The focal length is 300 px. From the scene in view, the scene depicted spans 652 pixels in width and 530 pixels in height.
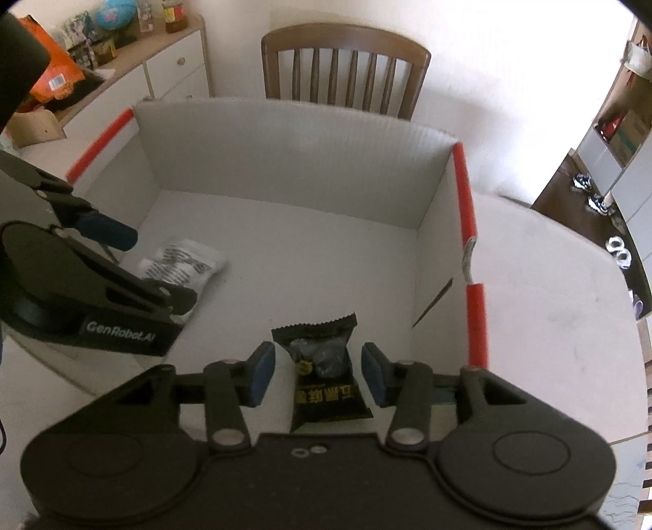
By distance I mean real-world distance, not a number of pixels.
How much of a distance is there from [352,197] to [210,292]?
0.471ft

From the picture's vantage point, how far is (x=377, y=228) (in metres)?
0.272

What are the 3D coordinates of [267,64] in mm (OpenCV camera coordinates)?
(-139, -567, 646)

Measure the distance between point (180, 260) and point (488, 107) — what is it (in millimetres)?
968

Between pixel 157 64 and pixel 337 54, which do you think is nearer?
pixel 157 64

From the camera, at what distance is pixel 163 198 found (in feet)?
0.917

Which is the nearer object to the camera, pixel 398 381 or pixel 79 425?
pixel 79 425

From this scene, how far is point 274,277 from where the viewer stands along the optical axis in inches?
9.55

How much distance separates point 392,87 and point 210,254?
0.784 m

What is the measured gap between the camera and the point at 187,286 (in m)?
0.221

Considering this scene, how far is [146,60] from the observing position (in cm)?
50.2

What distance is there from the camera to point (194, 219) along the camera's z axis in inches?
10.54

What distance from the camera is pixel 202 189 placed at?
0.915 ft

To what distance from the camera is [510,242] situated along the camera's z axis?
0.280 meters

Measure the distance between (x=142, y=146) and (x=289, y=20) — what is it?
73.4 cm

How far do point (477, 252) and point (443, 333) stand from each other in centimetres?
15.2

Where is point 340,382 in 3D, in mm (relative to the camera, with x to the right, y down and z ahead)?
(13, 62, 176)

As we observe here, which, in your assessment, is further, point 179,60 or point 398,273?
point 179,60

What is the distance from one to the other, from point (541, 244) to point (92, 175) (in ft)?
1.475

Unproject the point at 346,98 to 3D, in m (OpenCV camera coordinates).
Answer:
(0.081, -0.539, 0.789)

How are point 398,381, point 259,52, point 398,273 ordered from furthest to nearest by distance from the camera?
point 259,52, point 398,273, point 398,381

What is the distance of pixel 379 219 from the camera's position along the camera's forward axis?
27.2cm

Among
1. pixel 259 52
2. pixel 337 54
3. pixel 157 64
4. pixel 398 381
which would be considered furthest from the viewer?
pixel 259 52
